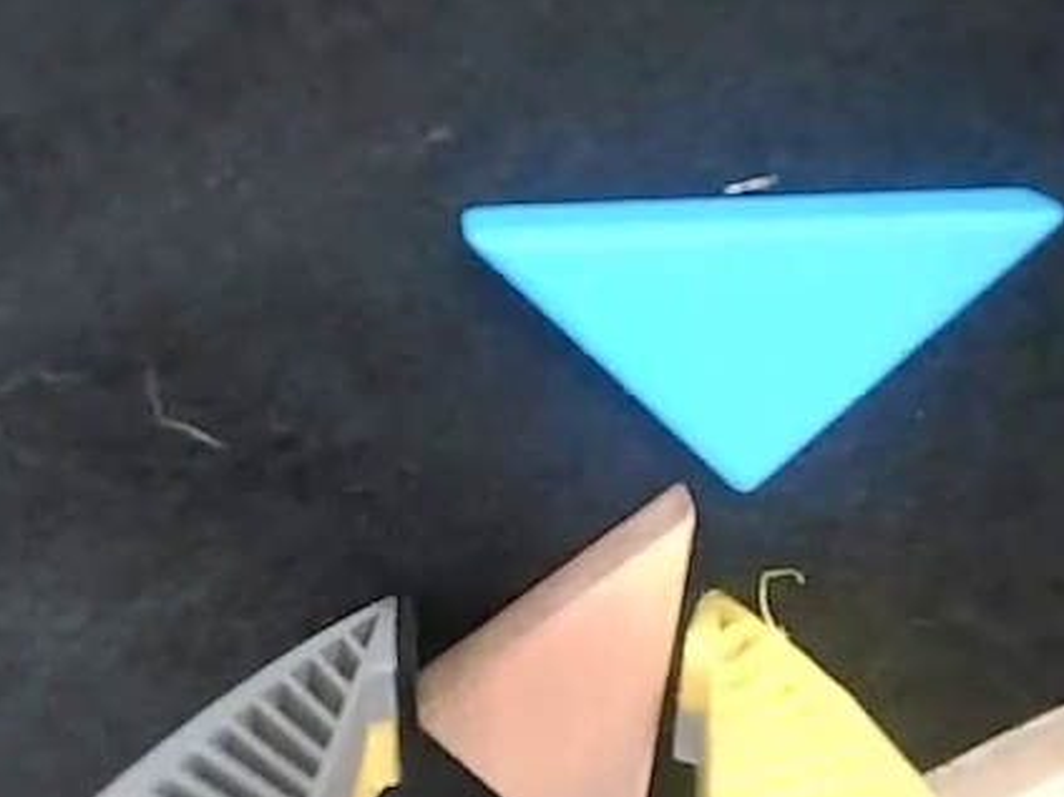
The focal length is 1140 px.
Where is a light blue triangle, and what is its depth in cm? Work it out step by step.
Location: (755, 300)
Opposite edges: (759, 179), (787, 460)
Apparent size = √((787 − 759)² + (460 − 179)²) = 282 px
Actual size ≈ 2.8 cm
Distance from the camera = focal length × actual size / apparent size = 1140 × 2.8 / 282 = 11.3 cm
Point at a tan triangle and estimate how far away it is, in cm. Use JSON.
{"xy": [564, 727], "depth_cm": 13.0}
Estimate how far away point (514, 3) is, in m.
0.100
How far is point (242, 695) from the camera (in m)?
0.108
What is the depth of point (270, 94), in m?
0.104
